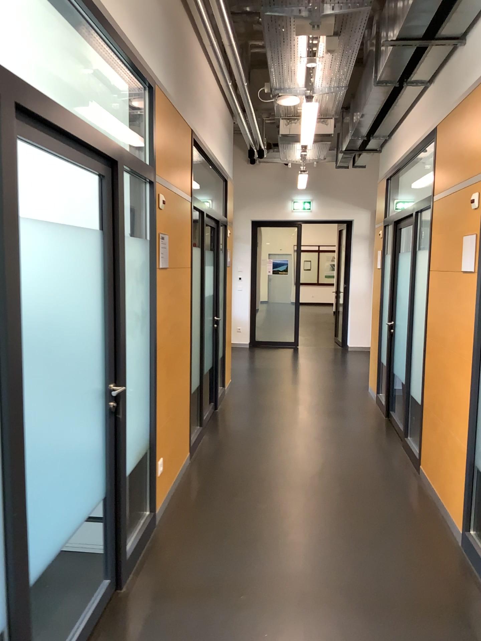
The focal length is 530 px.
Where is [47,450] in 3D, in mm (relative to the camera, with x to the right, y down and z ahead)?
(-683, 489, 1888)

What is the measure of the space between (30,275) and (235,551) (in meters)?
2.01

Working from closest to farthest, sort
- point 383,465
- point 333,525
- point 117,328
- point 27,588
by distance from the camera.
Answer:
point 27,588
point 117,328
point 333,525
point 383,465

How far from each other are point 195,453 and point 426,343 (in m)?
2.04

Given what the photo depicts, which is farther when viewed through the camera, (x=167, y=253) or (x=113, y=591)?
(x=167, y=253)

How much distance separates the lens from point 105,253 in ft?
7.94

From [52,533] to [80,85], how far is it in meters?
2.77

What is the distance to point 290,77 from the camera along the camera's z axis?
466cm

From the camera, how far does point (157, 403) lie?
3.49 m

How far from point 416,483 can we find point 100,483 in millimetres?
2413

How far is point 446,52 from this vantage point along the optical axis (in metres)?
3.50

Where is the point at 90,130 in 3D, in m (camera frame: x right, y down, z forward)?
(-0.56, -0.68, 1.98)

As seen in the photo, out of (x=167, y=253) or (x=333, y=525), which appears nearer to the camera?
(x=333, y=525)

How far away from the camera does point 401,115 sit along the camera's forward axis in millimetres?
4789

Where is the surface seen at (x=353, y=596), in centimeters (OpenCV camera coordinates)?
(55, 136, 256)

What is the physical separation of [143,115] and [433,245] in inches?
85.3

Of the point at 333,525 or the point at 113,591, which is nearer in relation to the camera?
the point at 113,591

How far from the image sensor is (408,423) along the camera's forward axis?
4.73m

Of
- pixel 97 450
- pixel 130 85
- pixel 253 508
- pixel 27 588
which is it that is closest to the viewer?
pixel 27 588

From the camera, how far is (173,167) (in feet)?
11.7

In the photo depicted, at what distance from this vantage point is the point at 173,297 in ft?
12.0

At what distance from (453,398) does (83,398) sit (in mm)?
2309

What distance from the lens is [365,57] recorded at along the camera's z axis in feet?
13.3
